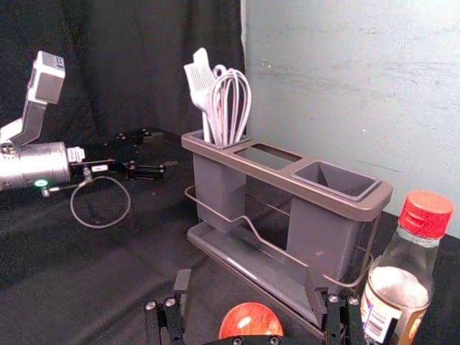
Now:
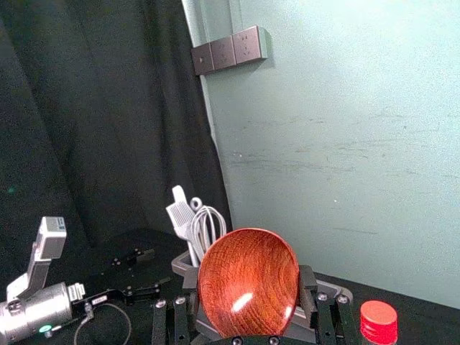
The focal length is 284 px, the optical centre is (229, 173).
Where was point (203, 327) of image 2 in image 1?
[207, 211]
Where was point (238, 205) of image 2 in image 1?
[256, 122]
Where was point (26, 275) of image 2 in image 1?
[20, 120]
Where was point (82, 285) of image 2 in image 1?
[82, 150]
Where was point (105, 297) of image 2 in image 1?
[106, 166]
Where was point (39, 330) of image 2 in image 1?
[35, 183]
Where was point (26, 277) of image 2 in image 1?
[21, 122]
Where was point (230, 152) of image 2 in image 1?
[258, 61]
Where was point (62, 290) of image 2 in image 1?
[61, 148]
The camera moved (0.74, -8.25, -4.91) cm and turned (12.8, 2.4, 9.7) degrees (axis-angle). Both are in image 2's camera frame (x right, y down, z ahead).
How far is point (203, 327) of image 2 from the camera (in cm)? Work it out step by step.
In image 1: (207, 211)
Lens distortion: small
Without the rotation = (207, 211) rotated by (-12.8, -2.4, -9.7) degrees = (206, 283)
Parallax in y = 283 - 327 = -44 px
Pixels from centre = 283 - 173 = 110 px
Depth = (focal length · move down - pixels from centre · move ahead) / parallax = (284 · (-8.25) - 110 · (-4.91)) / (-44) = (-2343 - (-540.1)) / (-44) = -1802.9 / (-44) = 41.0 cm
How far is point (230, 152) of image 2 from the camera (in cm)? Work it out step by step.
In image 1: (258, 61)
Lens distortion: small
Without the rotation = (258, 61) rotated by (-12.8, -2.4, -9.7) degrees = (232, 127)
Parallax in y = 127 - 152 = -25 px
Pixels from centre = 127 - 173 = -46 px
Depth = (focal length · move down - pixels from centre · move ahead) / parallax = (284 · (-8.25) - (-46) · (-4.91)) / (-25) = (-2343 - 225.86) / (-25) = -2568.86 / (-25) = 102.8 cm
